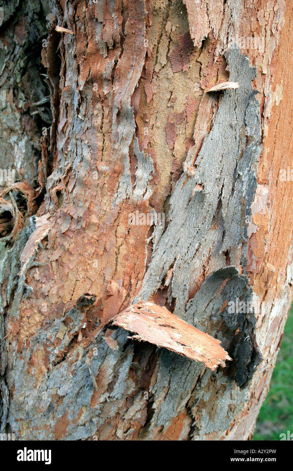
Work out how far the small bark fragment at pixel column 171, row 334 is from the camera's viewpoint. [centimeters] ~60.5 cm.
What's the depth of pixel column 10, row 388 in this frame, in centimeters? ~67.1 cm.
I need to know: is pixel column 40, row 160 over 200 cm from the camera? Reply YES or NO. NO.
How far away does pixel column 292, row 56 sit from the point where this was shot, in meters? ~0.643 m.
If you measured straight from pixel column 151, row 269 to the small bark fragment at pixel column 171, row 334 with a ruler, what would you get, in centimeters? ~10.0 cm.
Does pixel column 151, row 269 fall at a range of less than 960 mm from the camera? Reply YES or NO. YES.
